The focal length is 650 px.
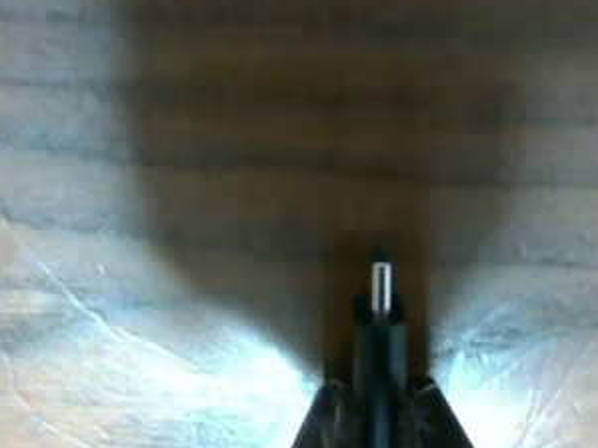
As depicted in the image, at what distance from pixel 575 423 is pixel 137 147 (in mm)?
78

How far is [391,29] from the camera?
0.232ft

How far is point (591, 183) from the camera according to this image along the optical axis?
0.079m

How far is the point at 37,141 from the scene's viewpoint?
0.265 feet

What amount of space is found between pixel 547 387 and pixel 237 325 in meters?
0.048

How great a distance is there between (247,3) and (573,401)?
2.98 inches

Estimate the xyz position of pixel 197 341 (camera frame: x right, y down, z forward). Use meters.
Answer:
(-0.014, 0.017, 0.096)

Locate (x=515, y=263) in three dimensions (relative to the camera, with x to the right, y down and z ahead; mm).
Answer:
(29, 5, 85)

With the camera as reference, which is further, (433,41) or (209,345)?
(209,345)

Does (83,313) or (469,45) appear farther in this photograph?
(83,313)

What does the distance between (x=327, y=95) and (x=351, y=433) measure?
0.042 m

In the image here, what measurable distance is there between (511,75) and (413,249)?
0.026m

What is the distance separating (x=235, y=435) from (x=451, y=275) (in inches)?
1.75

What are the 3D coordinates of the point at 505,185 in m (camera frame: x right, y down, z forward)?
(0.026, -0.005, 0.080)

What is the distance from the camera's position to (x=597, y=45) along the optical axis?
7.0 centimetres

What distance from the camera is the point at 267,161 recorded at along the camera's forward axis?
80 millimetres

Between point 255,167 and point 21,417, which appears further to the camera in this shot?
point 21,417

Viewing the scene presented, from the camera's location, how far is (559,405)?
0.324 feet

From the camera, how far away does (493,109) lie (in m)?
0.075

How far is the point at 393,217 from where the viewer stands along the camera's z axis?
3.27 inches

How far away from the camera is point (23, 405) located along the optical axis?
104mm
